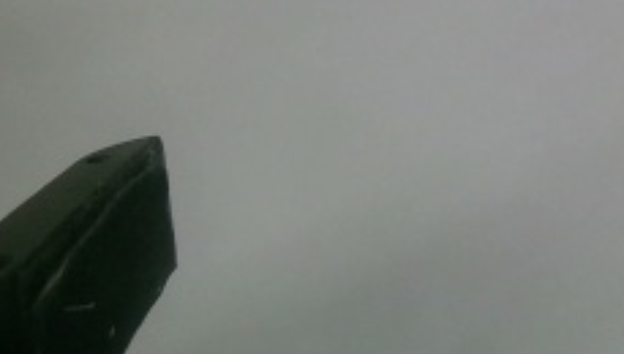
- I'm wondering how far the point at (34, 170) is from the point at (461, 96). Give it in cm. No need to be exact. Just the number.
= 17
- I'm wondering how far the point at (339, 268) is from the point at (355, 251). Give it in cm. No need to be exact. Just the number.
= 1
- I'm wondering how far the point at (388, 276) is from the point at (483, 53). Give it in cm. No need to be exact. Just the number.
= 11
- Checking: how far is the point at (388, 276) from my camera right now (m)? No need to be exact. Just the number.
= 0.25
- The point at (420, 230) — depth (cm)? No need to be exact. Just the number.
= 25
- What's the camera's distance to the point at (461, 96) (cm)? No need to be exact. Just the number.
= 26
